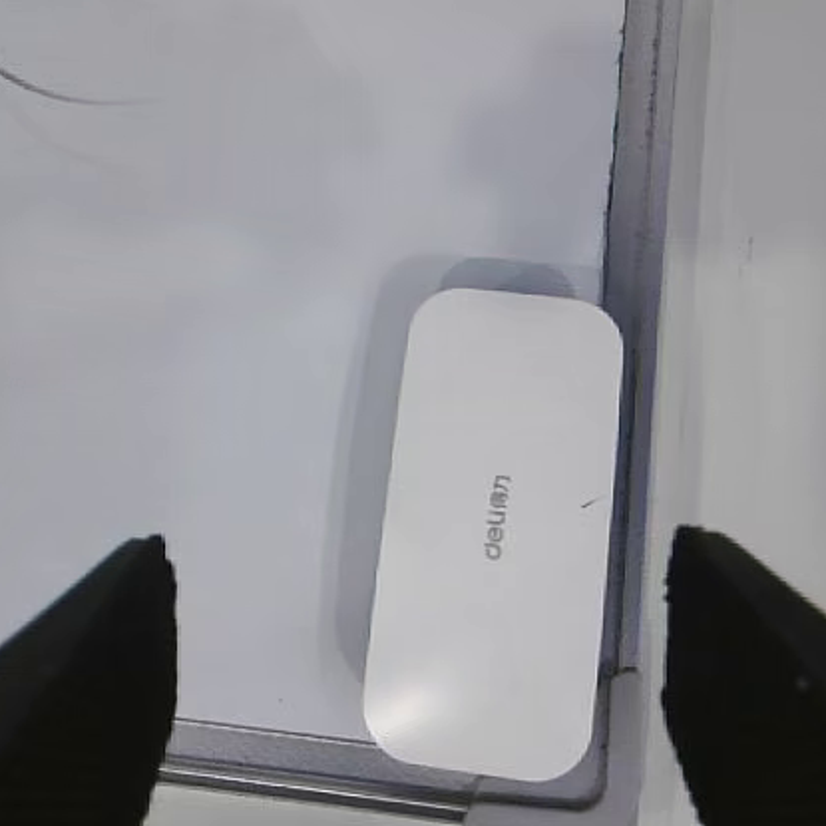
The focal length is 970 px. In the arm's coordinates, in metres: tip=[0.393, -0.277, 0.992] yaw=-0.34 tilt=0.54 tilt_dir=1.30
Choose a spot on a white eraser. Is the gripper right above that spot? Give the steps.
White eraser: at (494, 528)
Where the gripper would land: (429, 546)
Gap right in the image: about 0.017 m
Gap up in the image: about 0.005 m
Image right, in the arm's axes = (cos(yaw), sin(yaw)) = (cos(-0.34), sin(-0.34)) = (0.943, -0.333)
Image up, in the arm's axes = (-sin(yaw), cos(yaw)) = (0.333, 0.943)
Move = gap right * image right + gap up * image up = 0.017 * (0.943, -0.333) + 0.005 * (0.333, 0.943) = (0.018, -0.001) m
Goal = tip + move = (0.393, -0.277) + (0.018, -0.001) = (0.411, -0.278) m
Length of the move = sqrt(0.018^2 + (-0.001)^2) = 0.018 m
Lined up (within 0.02 m)? 0.018 < 0.02, so yes
